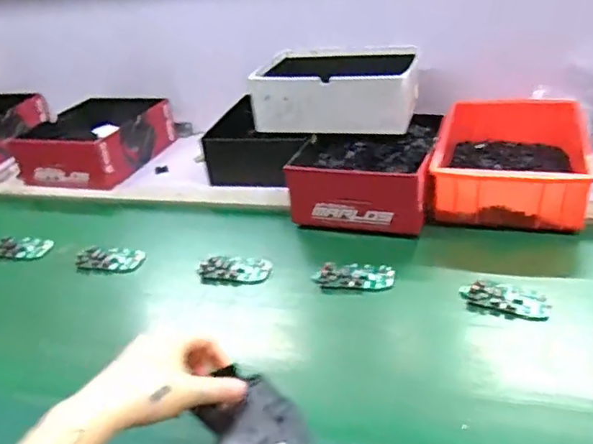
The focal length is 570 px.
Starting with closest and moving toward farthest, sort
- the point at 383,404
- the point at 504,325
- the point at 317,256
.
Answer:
the point at 383,404
the point at 504,325
the point at 317,256

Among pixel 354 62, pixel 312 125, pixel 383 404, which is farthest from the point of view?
pixel 354 62

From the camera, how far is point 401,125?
0.853 meters

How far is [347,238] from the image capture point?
2.613 ft

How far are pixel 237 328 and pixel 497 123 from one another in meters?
0.580

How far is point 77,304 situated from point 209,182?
1.039 feet

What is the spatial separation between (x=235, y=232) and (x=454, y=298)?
0.339 m

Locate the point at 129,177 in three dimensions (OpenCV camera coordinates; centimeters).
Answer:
(-30.0, -8.0, 105.2)

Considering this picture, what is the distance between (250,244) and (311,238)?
8.8 centimetres

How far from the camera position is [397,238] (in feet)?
2.534

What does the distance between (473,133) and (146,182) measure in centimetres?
58.1

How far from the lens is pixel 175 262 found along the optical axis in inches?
31.24

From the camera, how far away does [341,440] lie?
508 mm

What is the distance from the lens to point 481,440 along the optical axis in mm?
501

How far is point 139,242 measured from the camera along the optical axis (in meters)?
0.859

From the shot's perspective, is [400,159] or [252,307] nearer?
[252,307]

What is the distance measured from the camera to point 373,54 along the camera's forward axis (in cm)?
96.4

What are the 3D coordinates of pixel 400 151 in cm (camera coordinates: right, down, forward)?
(15.4, -10.4, 84.0)

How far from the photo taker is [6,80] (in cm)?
135.6

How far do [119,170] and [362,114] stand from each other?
0.459m

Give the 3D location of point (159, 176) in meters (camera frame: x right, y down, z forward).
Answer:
(-0.246, -0.082, 1.045)

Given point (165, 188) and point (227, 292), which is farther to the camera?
point (165, 188)

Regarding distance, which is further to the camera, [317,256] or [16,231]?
[16,231]
